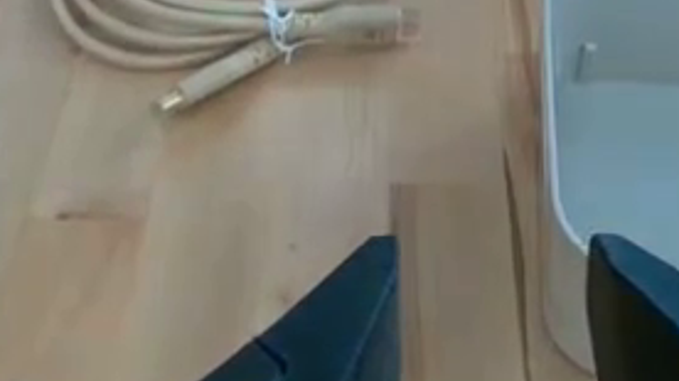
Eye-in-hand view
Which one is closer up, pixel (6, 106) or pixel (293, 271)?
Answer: pixel (293, 271)
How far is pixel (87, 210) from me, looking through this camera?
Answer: 303 millimetres
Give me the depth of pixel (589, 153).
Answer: 293 millimetres
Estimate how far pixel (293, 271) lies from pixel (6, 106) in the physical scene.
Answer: 141 millimetres
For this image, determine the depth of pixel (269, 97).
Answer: 326 millimetres
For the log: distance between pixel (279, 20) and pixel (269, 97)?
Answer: 31 millimetres
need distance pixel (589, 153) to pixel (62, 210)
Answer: 194 millimetres
